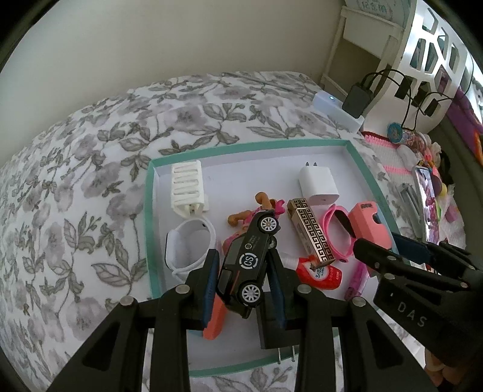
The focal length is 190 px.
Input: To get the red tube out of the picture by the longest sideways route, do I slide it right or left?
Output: left
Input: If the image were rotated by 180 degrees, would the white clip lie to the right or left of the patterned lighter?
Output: right
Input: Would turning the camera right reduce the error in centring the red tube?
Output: yes
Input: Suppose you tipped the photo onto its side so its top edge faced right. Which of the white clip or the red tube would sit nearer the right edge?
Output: the white clip
